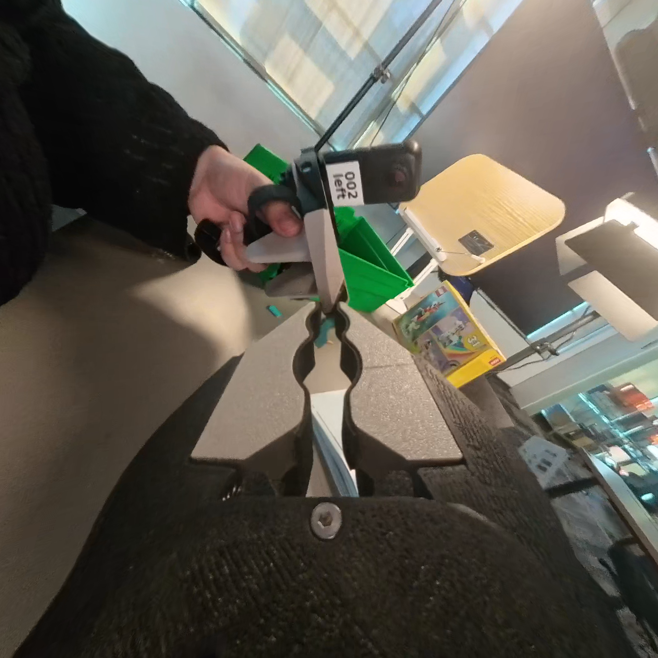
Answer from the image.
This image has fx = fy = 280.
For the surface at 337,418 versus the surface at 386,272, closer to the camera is the surface at 337,418.
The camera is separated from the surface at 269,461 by 7 cm.
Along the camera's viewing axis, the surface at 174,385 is 21 cm out.
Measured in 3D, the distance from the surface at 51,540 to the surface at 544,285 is 235 cm.
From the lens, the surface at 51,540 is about 13 cm away.
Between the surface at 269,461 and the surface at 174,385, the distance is 17 cm.
